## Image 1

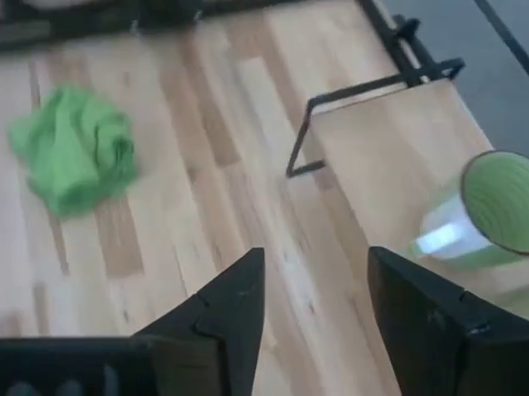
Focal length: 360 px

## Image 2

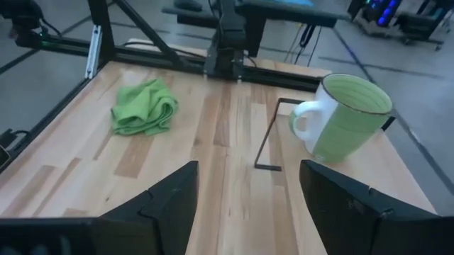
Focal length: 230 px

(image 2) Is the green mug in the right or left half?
Right

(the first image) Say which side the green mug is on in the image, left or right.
Right

